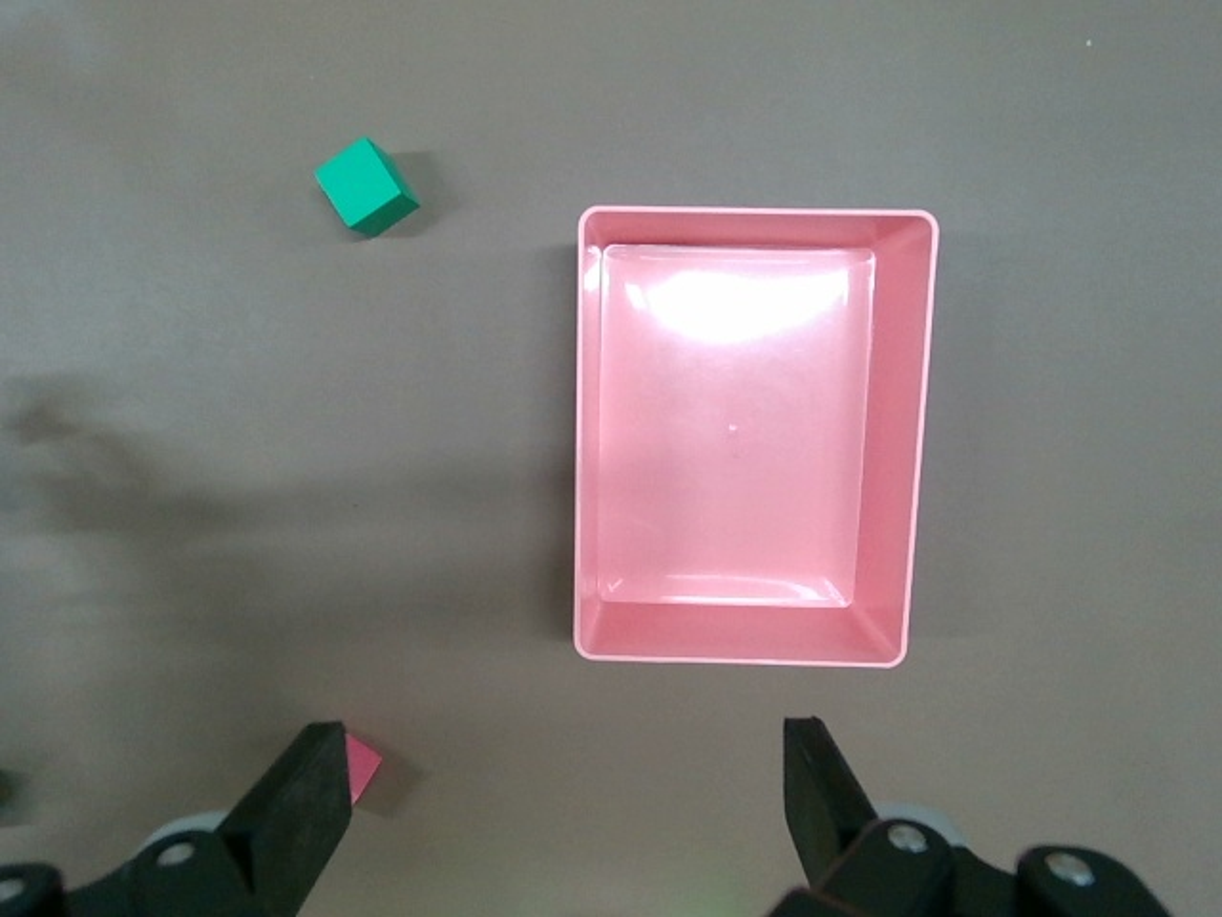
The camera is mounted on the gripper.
If each half of the frame held a separate inventory, which half's inventory, right or left, would be missing the green cube near 363,182?
Right
If one sentence says the green cube near 363,182 is not left of centre and another says the green cube near 363,182 is not right of centre, which sentence is wrong, the first or the second?
The first
